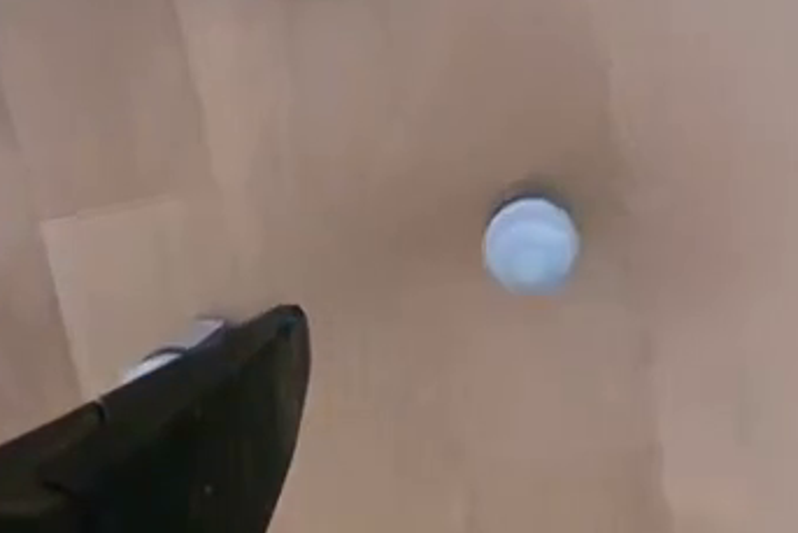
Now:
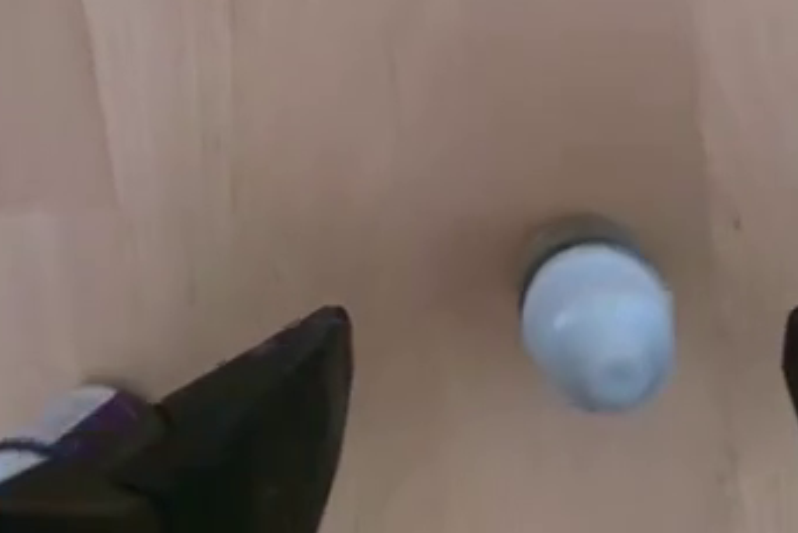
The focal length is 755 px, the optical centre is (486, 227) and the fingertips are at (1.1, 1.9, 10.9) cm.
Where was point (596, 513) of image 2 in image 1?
[549, 384]
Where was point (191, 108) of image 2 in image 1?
[264, 125]
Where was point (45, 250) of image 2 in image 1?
[174, 224]
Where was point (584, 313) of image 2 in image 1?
[515, 236]
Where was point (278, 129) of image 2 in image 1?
[322, 136]
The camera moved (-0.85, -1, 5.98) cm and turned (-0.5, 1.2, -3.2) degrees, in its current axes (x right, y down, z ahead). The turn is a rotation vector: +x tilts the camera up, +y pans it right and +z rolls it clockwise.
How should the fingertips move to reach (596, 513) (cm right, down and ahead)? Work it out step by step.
Match in image 1: (549, 384)
Lens distortion: small
Corrected for the turn = (549, 384) rotated by (0.5, -1.2, 3.2) degrees = (524, 380)
Shift in y = 380 - 513 = -133 px
Pixels from centre = 380 - 227 = 153 px
Depth = (focal length * move down - pixels from centre * move ahead) / shift = (755 * (-1) - 153 * 5.98) / (-133) = (-755 - 914.94) / (-133) = -1669.94 / (-133) = 12.6 cm
Right of the camera = (x - centre x) * depth / focal length = (596 - 486) * 12.6 / 755 = 1.8 cm
Down from the camera = (y - centre y) * depth / focal length = (513 - 227) * 12.6 / 755 = 4.8 cm
Offset = (right, down, depth) - fingertips = (1.8, 4.8, 12.6) - (1.1, 1.9, 10.9) = (0.7, 2.9, 1.7) cm
Is that point where the fingertips would close? no
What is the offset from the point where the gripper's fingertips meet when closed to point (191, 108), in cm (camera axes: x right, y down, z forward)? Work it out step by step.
Match in image 1: (264, 125)
Lens distortion: small
Corrected for the turn = (264, 125) rotated by (0.5, -1.2, 3.2) degrees = (253, 105)
Shift in x = 253 - 191 = 62 px
Pixels from centre = 253 - 486 = -233 px
Depth = (focal length * move right - pixels from centre * move ahead) / shift = (755 * (-0.85) - (-233) * 5.98) / 62 = (-641.75 - (-1393.34)) / 62 = 751.59 / 62 = 12.1 cm
Right of the camera = (x - centre x) * depth / focal length = (191 - 486) * 12.1 / 755 = -4.7 cm
Down from the camera = (y - centre y) * depth / focal length = (108 - 227) * 12.1 / 755 = -1.9 cm
Offset = (right, down, depth) - fingertips = (-4.7, -1.9, 12.1) - (1.1, 1.9, 10.9) = (-5.8, -3.8, 1.2) cm
Is that point where the fingertips would close? no
